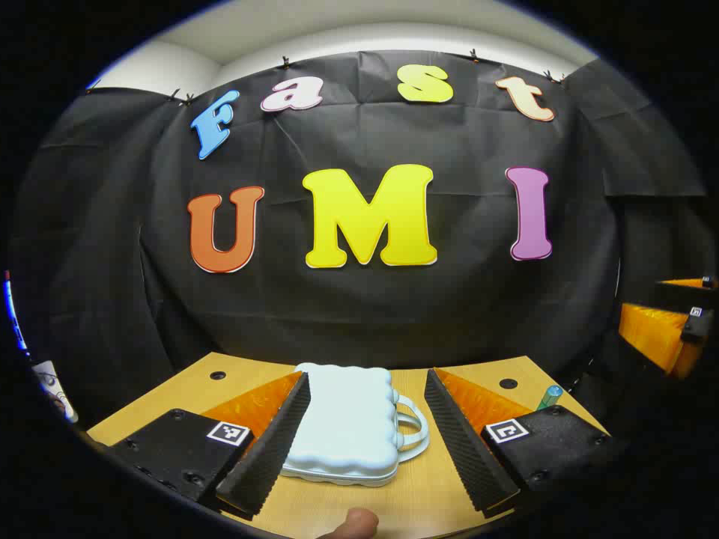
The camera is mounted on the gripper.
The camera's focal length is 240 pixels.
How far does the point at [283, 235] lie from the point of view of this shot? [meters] Around 0.623 meters.
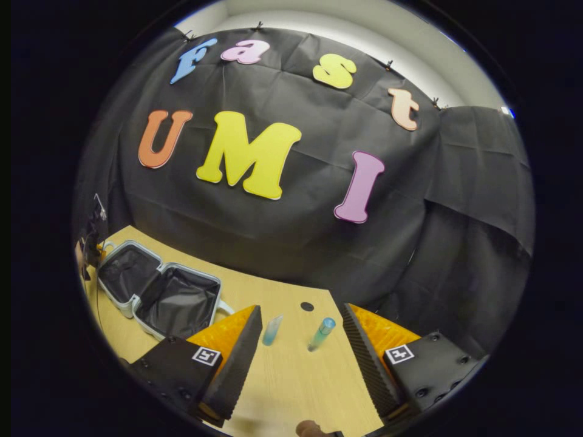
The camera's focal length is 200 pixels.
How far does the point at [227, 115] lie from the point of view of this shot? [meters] Around 0.638 meters.
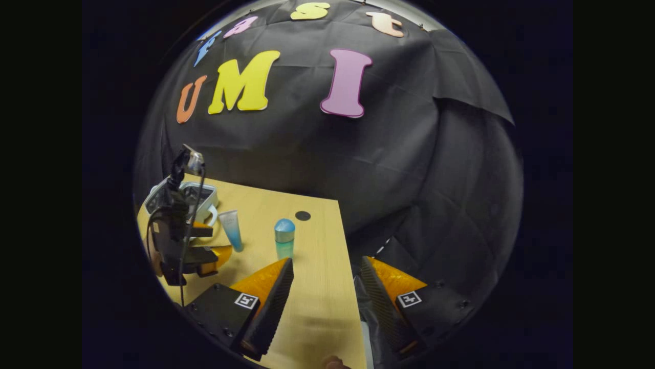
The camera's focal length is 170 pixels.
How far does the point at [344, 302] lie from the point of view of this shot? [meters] Around 0.269 meters.
